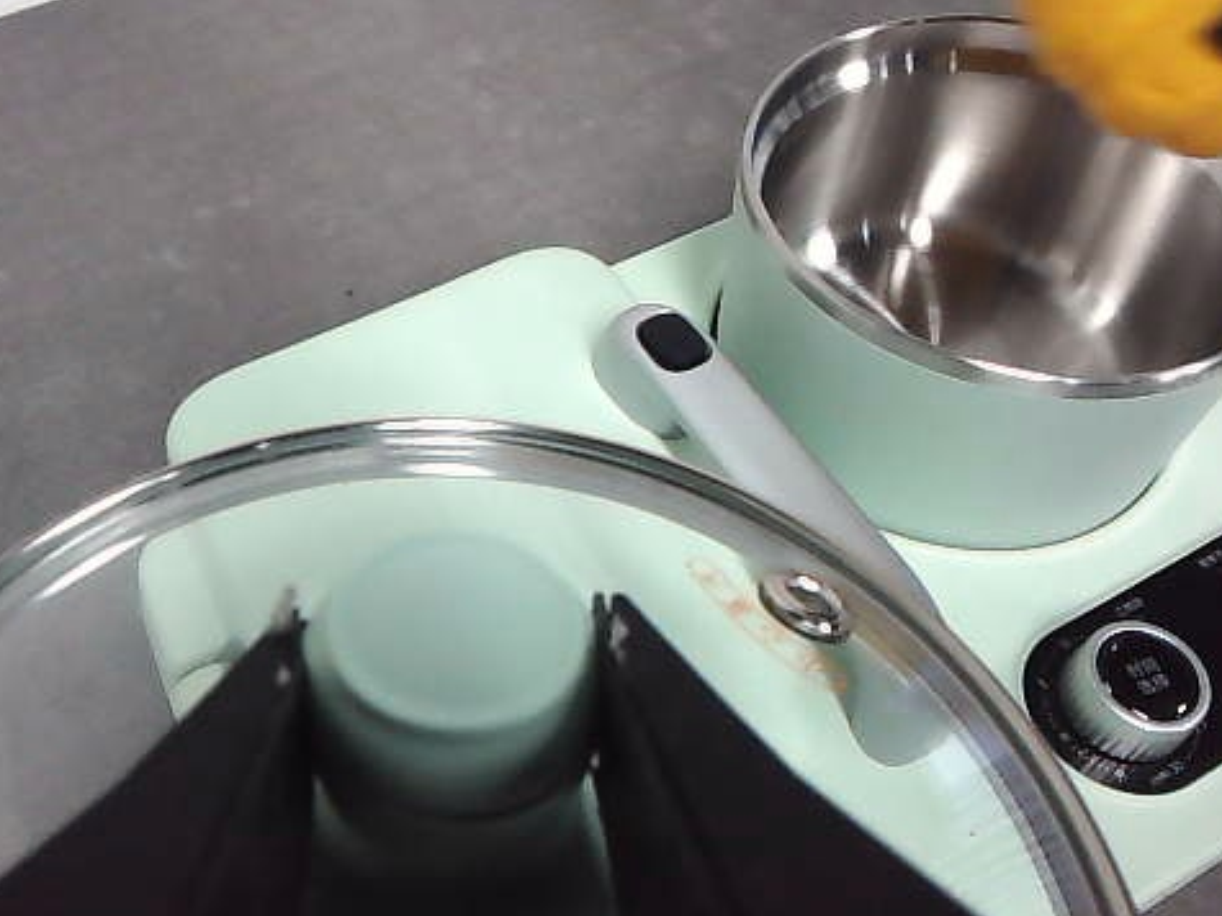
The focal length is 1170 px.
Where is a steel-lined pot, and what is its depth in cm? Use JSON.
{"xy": [991, 299], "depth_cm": 43.0}
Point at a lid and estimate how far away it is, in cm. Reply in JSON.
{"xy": [50, 677], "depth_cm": 16.5}
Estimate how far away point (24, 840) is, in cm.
15.7
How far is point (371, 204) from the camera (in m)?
0.557
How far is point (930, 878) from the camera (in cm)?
7.4
